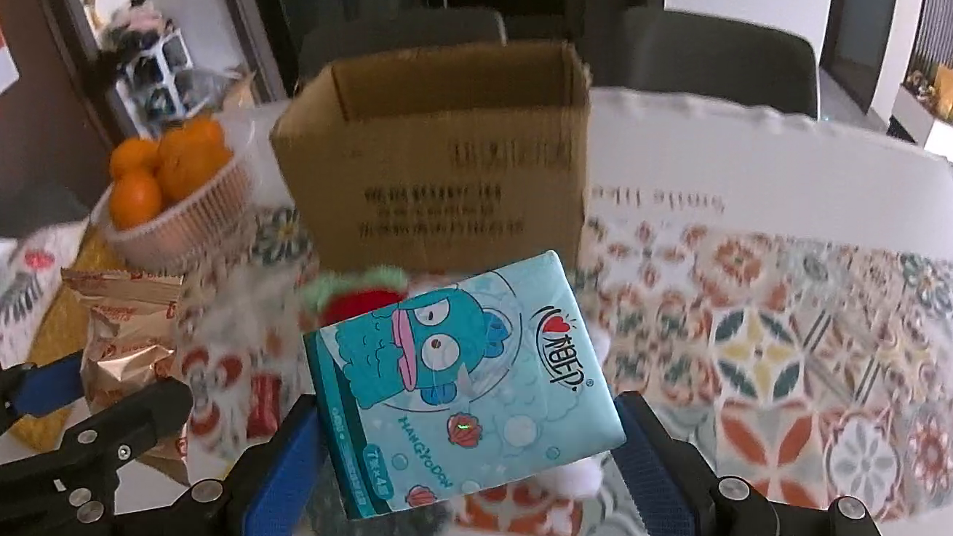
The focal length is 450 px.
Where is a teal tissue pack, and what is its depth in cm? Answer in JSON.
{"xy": [475, 384], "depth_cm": 10.2}
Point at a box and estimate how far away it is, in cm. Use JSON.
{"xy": [423, 158], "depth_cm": 30.0}
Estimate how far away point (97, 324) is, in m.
0.121
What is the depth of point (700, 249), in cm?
37.6
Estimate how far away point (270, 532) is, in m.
0.072
